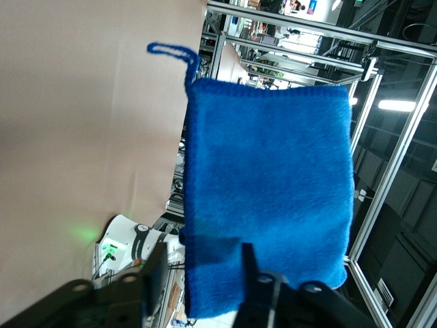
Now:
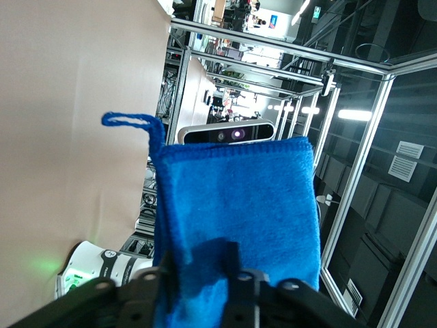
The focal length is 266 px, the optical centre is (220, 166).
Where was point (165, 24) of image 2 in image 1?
[201, 7]
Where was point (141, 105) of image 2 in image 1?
[176, 88]
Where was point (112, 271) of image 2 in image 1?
[144, 244]
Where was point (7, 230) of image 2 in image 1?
[55, 195]
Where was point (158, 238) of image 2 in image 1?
moved
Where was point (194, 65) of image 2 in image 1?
[228, 51]
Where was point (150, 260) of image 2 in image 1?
[177, 236]
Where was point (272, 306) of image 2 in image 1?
on the gripper
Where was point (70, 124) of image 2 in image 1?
[110, 101]
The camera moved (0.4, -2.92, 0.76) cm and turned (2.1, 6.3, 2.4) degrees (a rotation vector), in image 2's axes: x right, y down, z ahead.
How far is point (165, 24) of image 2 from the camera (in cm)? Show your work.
Same point in image 1: (201, 7)
Lens distortion: small
With the camera's turn undone = (201, 7) rotated by (-2.1, -6.3, -2.4) degrees = (166, 19)
Disparity in y = 19 − 24 = -5 px, too small to triangulate
Estimated depth ≈ 129.2 cm
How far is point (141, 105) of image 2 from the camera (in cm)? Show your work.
Same point in image 1: (176, 88)
Lens distortion: small
With the camera's turn undone = (176, 88) rotated by (-2.1, -6.3, -2.4) degrees = (143, 99)
Disparity in y = 99 − 105 = -6 px, too small to triangulate
Estimated depth ≈ 121.3 cm
